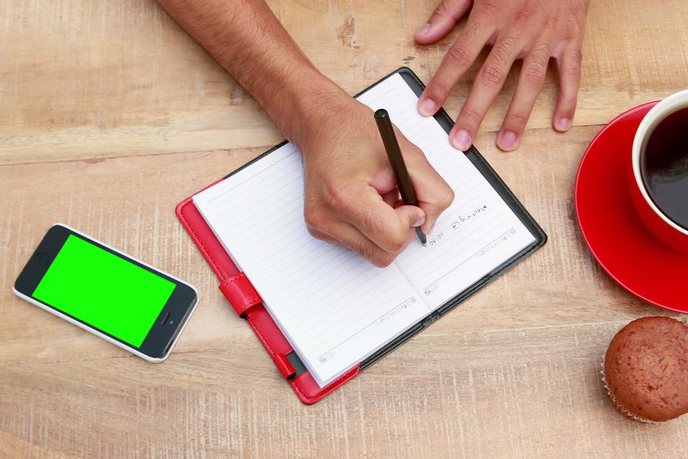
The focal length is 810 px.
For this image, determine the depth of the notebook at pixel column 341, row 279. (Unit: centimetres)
approximately 60.5 centimeters
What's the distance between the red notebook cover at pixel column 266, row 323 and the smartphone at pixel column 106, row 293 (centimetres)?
approximately 12.0 centimeters
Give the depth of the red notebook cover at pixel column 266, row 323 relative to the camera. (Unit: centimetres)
approximately 60.3 centimeters
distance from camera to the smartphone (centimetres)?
approximately 59.8 centimeters
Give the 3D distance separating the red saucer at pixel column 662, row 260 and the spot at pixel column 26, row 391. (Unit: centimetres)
approximately 47.5 centimeters
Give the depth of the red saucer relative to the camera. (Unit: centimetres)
approximately 59.4 centimeters
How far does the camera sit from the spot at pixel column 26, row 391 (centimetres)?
approximately 59.0 centimeters
